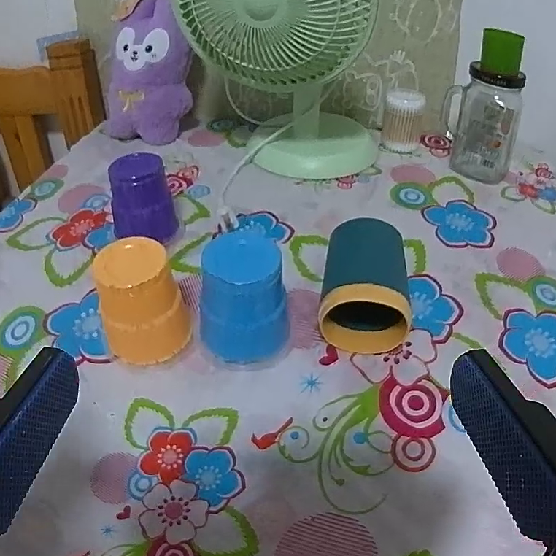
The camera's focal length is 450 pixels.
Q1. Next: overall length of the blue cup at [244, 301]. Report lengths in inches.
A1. 3.8 in

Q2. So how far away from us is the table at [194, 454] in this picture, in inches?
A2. 10.1 in

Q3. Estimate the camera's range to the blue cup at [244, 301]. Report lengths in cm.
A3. 28.1 cm

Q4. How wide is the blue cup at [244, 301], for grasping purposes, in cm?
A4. 5.7 cm

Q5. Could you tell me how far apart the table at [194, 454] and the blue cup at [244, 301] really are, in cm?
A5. 10.5 cm

